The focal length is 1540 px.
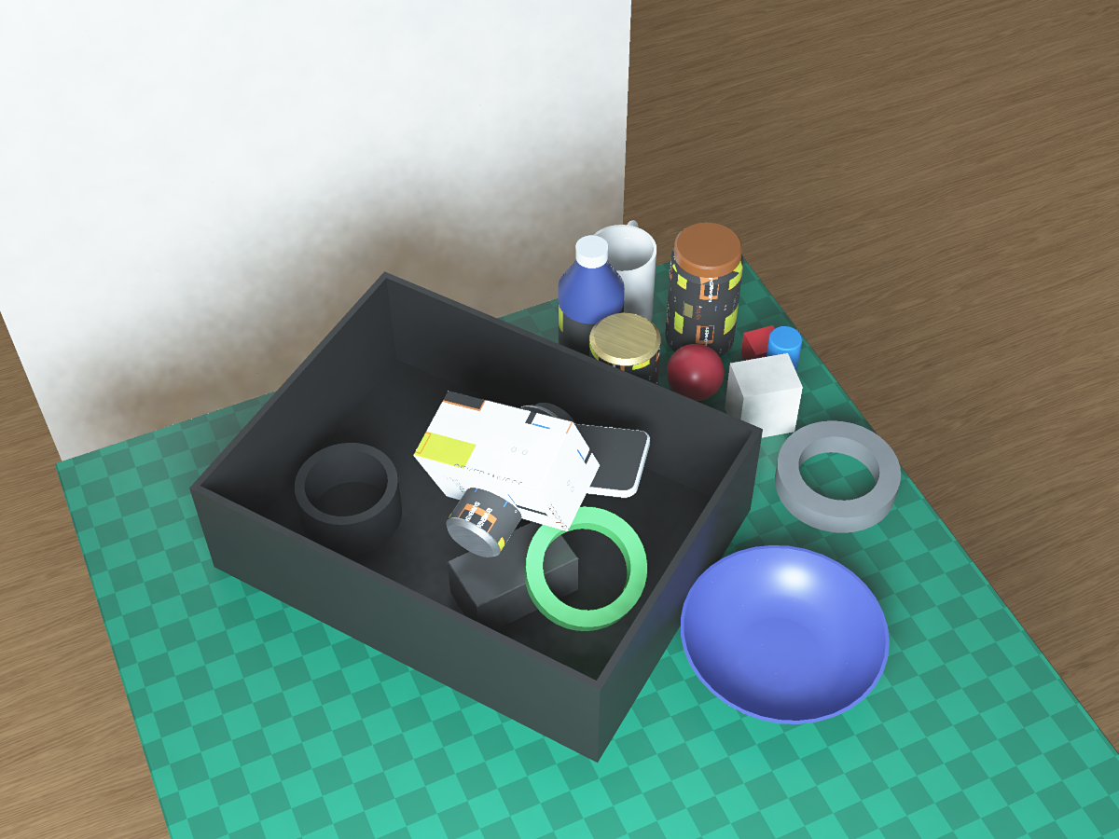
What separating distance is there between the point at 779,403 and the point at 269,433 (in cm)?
47.8

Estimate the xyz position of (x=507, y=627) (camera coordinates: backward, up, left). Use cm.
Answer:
(-136.0, -18.5, 4.6)

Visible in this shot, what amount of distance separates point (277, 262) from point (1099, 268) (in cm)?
157.8

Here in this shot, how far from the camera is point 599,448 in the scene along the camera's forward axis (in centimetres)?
137.4

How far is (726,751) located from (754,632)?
118mm

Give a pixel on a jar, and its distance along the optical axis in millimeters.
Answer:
(704, 287), 1476 millimeters

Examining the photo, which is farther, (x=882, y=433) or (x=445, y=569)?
(x=882, y=433)

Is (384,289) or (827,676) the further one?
(384,289)

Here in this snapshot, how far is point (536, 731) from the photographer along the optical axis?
129.7 centimetres

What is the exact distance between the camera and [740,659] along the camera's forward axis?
1.337 meters

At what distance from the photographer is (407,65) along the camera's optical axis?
66.04 inches

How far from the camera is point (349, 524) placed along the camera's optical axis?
1.374 meters

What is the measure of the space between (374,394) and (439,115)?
15.31 inches

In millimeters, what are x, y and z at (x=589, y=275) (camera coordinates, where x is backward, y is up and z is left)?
(-1429, 134, -28)

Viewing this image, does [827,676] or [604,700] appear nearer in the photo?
[604,700]

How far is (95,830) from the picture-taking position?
2.047 m

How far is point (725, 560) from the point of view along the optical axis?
1.358 meters

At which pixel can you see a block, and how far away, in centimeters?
(765,393), 144.9 centimeters

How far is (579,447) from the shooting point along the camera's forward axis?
128.9 centimetres
